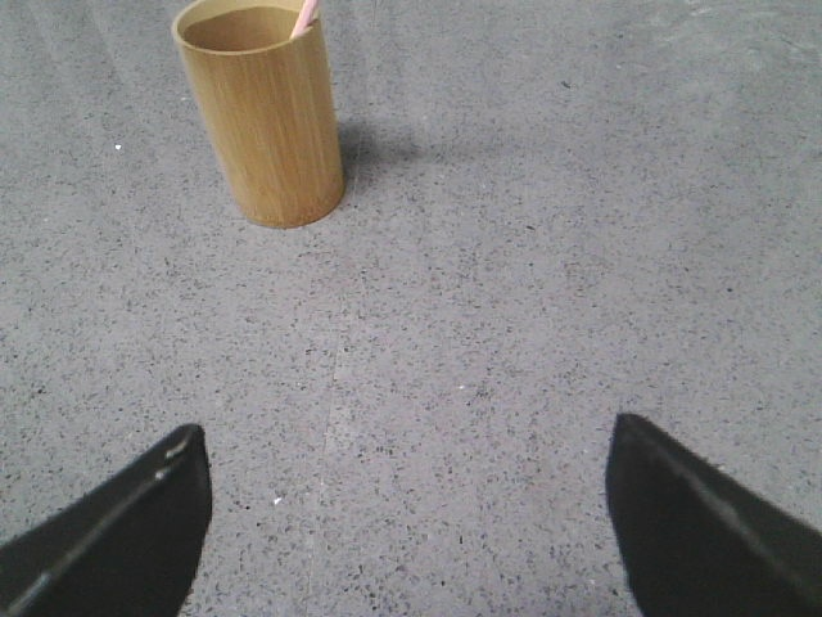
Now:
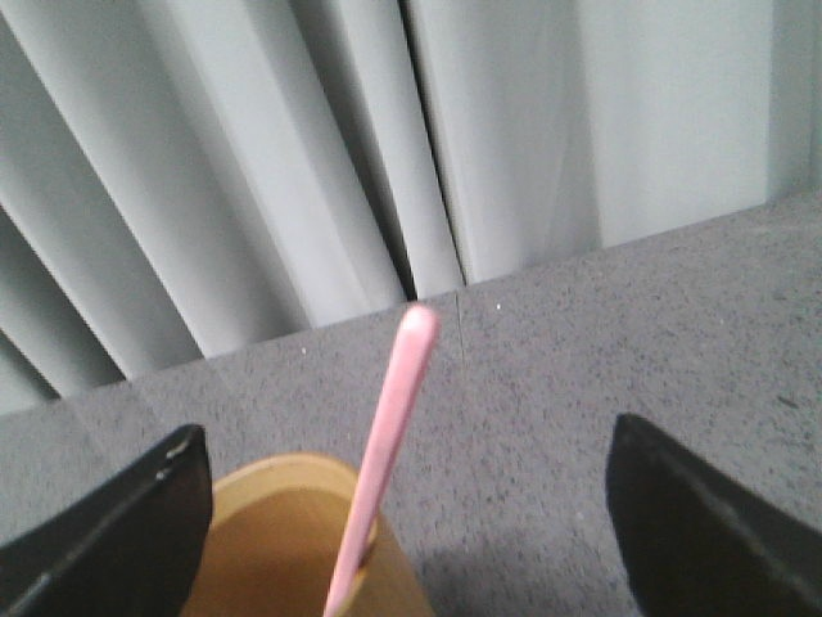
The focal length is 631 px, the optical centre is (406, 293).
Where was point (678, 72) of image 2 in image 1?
out of view
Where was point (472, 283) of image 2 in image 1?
out of view
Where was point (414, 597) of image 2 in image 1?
[327, 73]
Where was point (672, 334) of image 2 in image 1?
[517, 41]
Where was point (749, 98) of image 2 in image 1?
out of view
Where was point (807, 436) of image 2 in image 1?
[567, 102]
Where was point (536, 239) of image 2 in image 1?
out of view
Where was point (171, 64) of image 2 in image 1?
out of view
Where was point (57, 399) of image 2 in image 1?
out of view
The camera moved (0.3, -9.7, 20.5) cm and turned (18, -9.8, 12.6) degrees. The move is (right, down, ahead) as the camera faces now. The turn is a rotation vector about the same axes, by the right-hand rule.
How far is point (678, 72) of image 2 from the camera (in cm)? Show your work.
Match in image 1: out of view, so can't triangulate
Estimated depth ≈ 44.4 cm
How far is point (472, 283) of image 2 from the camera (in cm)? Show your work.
Match in image 1: out of view, so can't triangulate
Estimated depth ≈ 52.5 cm
